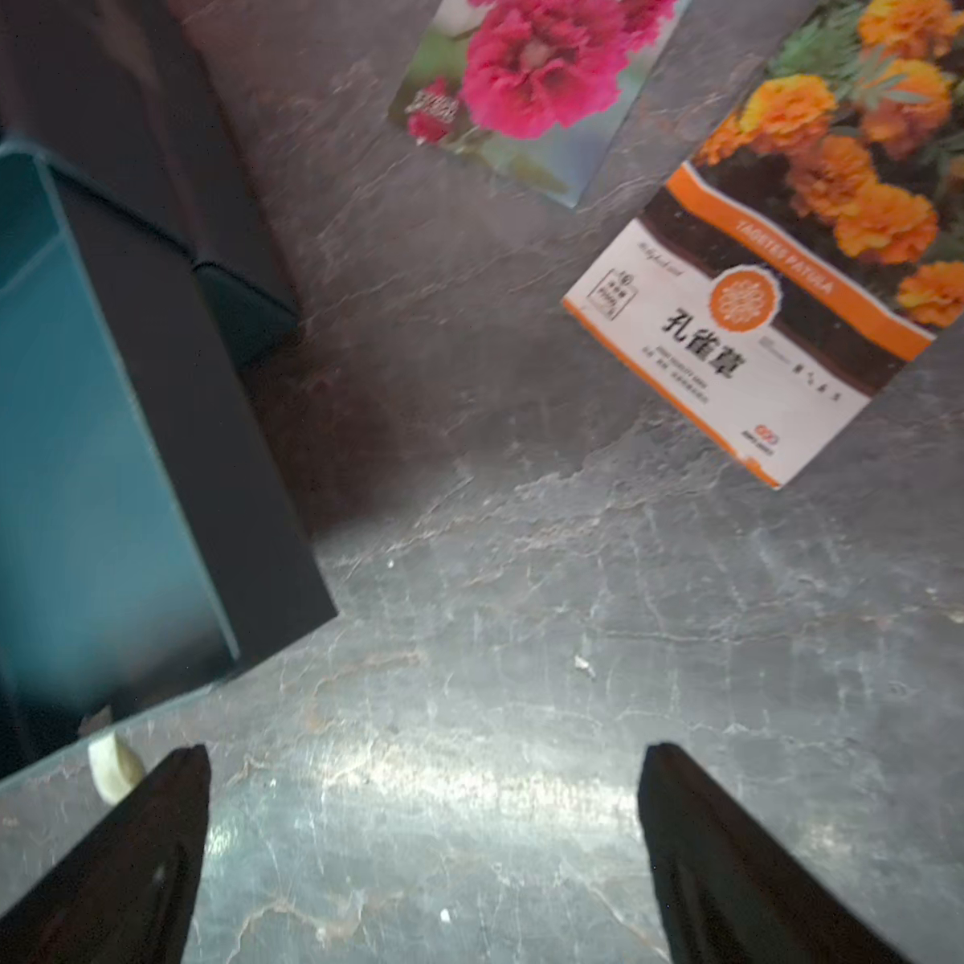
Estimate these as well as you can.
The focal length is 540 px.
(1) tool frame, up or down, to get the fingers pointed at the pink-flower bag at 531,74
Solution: Up.
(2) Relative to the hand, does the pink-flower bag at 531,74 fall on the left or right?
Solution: Right.
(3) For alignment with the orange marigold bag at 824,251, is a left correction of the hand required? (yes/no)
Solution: No.
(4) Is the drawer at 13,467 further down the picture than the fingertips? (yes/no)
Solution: No.
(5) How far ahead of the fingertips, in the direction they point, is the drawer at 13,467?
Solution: 15.8 cm.
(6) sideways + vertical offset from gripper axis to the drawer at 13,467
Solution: Left: 18.6 cm, down: 2.1 cm.
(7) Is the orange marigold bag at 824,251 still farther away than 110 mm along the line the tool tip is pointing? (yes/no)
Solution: Yes.
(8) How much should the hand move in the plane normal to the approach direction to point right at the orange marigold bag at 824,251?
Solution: Right: 15.4 cm, up: 6.7 cm.
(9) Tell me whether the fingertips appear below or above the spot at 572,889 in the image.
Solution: Above.
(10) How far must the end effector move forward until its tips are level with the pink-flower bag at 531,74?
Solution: 23.9 cm.
